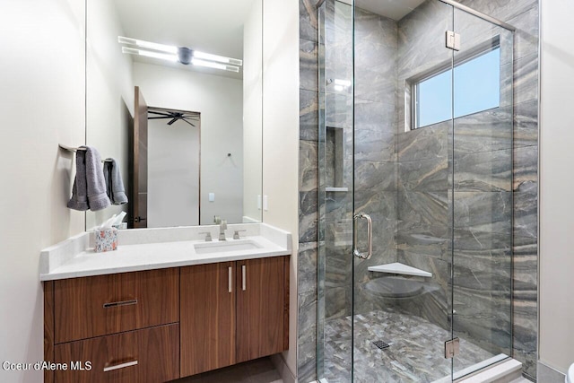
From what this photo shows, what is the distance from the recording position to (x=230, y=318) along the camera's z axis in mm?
1599

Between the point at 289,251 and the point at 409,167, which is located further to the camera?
the point at 409,167

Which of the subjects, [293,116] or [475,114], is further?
[475,114]

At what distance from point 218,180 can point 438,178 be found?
6.12ft

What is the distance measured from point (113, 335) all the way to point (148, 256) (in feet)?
1.38

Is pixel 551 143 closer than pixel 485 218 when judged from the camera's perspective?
Yes

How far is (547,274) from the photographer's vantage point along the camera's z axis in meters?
1.62

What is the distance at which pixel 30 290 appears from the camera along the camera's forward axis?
1.11m

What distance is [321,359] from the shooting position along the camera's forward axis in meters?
1.68

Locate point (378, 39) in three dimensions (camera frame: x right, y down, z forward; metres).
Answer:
(0.68, -1.13, 1.94)

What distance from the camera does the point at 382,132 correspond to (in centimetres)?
217

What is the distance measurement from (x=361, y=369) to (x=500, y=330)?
1091 mm

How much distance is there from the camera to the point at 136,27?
199 centimetres

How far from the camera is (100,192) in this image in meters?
1.50

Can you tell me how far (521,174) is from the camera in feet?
5.94

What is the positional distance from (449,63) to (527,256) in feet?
4.92

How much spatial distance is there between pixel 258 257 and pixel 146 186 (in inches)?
43.2

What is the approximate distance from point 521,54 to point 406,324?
2.15 metres

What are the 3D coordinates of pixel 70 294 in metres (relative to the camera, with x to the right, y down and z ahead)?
(-1.06, 0.50, 1.28)

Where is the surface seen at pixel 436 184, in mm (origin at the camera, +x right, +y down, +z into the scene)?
(1261, -61, 2207)

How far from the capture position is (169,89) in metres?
2.09
